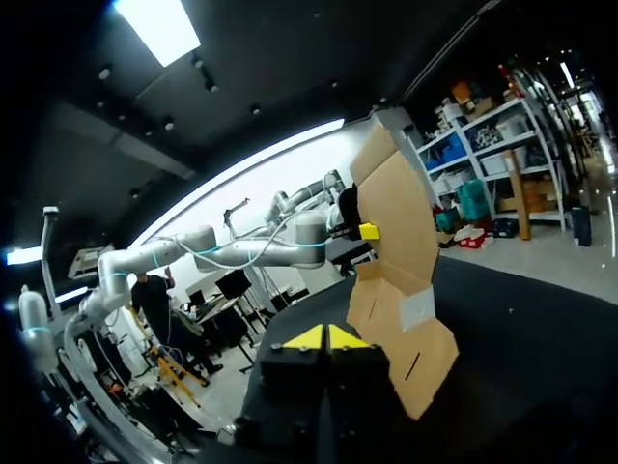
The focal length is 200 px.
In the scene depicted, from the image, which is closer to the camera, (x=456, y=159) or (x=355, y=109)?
(x=456, y=159)

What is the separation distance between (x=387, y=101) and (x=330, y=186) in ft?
9.634

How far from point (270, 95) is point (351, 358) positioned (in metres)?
3.471

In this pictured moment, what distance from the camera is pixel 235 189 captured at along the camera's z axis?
324.2 centimetres

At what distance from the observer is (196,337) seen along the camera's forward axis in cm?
227.9

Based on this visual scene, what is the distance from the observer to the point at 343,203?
1.390 feet

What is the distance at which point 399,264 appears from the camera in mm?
283

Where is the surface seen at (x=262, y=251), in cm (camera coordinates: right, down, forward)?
(-18.0, 1.1, 58.6)

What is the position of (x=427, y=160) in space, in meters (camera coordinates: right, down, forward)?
(1.861, -1.551, 3.021)

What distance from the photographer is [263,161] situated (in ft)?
10.617

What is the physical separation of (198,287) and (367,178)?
3.842 meters

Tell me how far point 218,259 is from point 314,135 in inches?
123.75

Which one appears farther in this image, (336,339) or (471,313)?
(471,313)

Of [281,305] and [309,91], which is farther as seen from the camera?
[309,91]

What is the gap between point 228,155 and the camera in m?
3.158

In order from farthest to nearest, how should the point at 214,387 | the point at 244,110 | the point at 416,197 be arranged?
the point at 244,110 > the point at 214,387 > the point at 416,197

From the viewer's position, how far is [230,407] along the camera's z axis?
1281 millimetres

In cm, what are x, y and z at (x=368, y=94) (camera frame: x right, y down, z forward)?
(84.3, -284.3, 288.1)

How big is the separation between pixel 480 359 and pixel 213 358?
334.0 cm

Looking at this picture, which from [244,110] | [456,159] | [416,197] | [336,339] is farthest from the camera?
[244,110]

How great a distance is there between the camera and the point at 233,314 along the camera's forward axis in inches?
97.89

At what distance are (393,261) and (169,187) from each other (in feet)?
14.171

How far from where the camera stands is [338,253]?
155.9 centimetres
